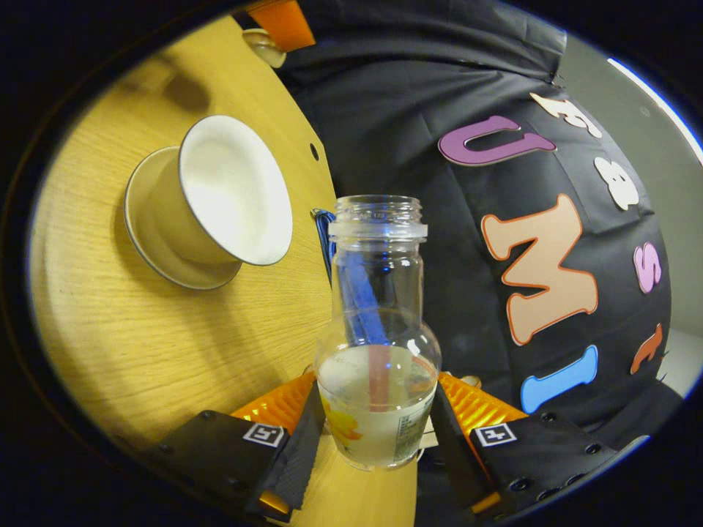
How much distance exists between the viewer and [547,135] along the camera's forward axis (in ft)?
1.521

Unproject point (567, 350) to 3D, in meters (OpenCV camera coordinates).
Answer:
(0.566, 0.268, 0.378)

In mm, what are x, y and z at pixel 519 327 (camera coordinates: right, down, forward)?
(402, 177, 439)

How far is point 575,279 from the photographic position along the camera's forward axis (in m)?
0.398

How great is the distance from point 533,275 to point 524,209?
0.646 ft

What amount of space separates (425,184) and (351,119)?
0.400 m

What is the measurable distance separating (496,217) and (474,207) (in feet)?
0.205

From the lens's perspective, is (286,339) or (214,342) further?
(286,339)

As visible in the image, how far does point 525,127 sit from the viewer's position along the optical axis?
493 mm

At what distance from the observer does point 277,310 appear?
0.237 m

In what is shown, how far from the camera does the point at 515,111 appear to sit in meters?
0.512

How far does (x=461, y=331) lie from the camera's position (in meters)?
0.488

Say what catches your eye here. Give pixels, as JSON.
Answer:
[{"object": "water bottle", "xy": [378, 344]}]

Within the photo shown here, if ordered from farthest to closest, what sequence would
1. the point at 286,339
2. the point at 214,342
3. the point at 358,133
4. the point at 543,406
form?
the point at 358,133 → the point at 543,406 → the point at 286,339 → the point at 214,342

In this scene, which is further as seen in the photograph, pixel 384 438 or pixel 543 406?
pixel 543 406

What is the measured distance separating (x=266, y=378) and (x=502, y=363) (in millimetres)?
548

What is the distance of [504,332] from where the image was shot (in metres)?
0.452

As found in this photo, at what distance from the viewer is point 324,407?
10.0 cm
